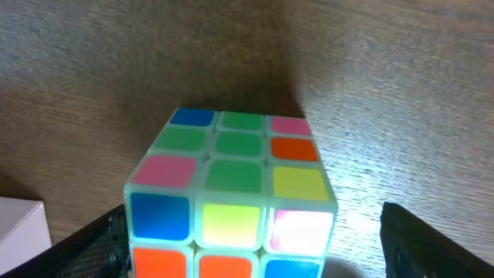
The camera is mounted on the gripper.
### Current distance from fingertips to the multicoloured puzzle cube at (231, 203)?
about 24 mm

